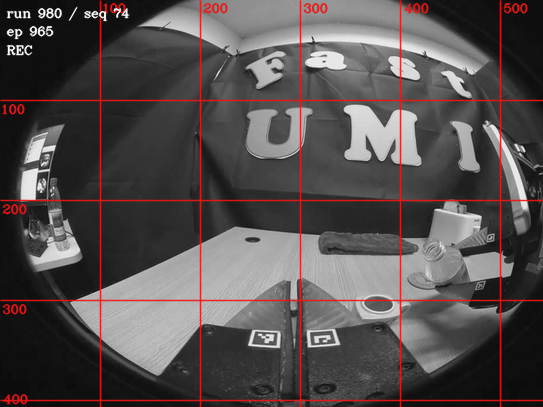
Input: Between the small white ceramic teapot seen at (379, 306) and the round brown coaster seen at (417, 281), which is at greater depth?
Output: the round brown coaster
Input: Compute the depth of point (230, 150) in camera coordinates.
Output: 796 millimeters
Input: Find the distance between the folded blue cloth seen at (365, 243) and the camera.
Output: 498 millimeters
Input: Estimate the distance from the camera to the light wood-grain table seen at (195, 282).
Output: 306 millimeters
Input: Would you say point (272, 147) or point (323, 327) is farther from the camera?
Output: point (272, 147)
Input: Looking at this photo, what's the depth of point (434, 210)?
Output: 474 millimeters
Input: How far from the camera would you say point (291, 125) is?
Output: 736 millimeters
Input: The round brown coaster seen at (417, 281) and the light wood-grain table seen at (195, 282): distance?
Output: 472 millimeters
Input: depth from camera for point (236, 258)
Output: 456 millimeters
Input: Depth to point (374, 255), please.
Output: 467 millimeters
